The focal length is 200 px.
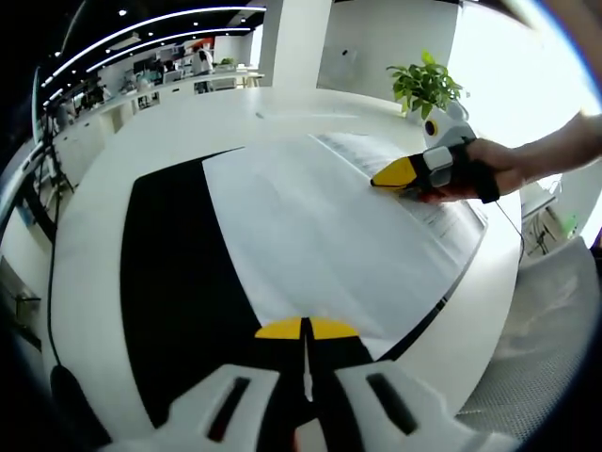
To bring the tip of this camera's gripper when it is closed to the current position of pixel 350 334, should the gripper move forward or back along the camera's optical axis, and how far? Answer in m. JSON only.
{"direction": "back", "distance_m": 0.036}

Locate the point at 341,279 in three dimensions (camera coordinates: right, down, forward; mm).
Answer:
(29, 41, 147)

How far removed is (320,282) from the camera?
0.14 meters

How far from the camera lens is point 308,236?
172mm

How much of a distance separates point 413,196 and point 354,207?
0.10 metres

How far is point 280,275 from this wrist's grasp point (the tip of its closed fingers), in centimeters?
4.2

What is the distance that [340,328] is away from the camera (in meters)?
0.09

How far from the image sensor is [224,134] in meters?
0.32

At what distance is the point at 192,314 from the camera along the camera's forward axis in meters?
0.11

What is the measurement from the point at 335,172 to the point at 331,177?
0.01 m

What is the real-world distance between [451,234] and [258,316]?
0.737ft

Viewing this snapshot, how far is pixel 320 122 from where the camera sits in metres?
0.42

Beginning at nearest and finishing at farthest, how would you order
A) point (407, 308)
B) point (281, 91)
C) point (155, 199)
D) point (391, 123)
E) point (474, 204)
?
1. point (407, 308)
2. point (155, 199)
3. point (474, 204)
4. point (391, 123)
5. point (281, 91)

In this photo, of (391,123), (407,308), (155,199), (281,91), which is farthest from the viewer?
(281,91)

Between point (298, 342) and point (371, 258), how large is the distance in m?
0.11

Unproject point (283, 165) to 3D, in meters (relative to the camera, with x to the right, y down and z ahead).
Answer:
(-0.027, -0.079, 0.250)

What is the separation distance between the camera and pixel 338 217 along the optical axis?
0.631 feet

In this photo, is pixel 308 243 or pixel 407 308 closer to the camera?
pixel 407 308

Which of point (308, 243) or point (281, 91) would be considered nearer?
point (308, 243)

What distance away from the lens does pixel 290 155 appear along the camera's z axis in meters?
0.27

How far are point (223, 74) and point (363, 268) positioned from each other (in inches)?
111.08

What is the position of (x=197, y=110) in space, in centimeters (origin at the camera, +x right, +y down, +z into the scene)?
(-32.3, -34.6, 46.0)

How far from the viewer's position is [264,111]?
45.4 centimetres

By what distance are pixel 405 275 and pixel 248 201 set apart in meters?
0.17

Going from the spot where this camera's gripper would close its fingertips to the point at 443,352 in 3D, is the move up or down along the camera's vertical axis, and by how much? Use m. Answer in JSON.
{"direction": "down", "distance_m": 0.044}

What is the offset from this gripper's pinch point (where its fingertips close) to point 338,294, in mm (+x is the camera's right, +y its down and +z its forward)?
(21, -9, 22)
